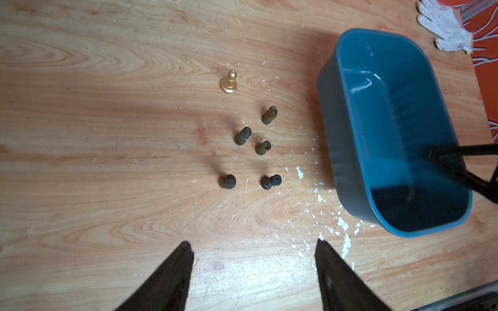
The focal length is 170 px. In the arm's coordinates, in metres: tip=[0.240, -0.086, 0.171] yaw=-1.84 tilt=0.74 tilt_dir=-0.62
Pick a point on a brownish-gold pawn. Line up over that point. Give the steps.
Brownish-gold pawn: at (229, 84)
Where the gripper would land: (217, 214)
Gap right in the image ~ 0.007 m
Gap up in the image ~ 0.175 m
Image right, in the arm's axes = (cos(yaw), sin(yaw)) = (cos(-1.84), sin(-1.84)) = (-0.266, -0.964)
Image up, in the arm's axes = (-sin(yaw), cos(yaw)) = (0.964, -0.266)
Move = gap right * image right + gap up * image up = 0.007 * (-0.266, -0.964) + 0.175 * (0.964, -0.266) = (0.167, -0.053) m
New position = tip + move = (0.240, -0.086) + (0.167, -0.053) = (0.407, -0.139) m
Length of the move = sqrt(0.167**2 + (-0.053)**2) = 0.175 m
Lined up before moving (within 0.02 m)? 0.175 >= 0.02, so no
